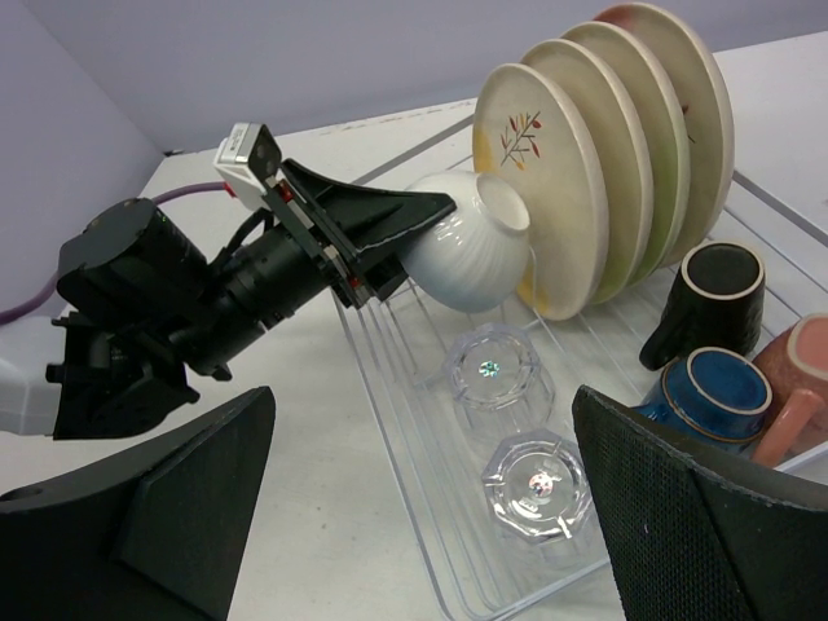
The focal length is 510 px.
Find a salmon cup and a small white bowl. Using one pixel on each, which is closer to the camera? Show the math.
Salmon cup: pixel (792, 375), depth ≈ 28.9 cm
Small white bowl: pixel (468, 252), depth ≈ 35.4 cm
Comparison: 28.9 < 35.4
Answer: salmon cup
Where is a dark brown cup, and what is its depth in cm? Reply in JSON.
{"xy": [712, 300], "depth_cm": 33.1}
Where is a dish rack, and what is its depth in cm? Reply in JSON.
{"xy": [388, 388], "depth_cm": 49.4}
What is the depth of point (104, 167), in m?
0.902
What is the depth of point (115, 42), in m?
0.809
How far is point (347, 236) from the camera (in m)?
0.340
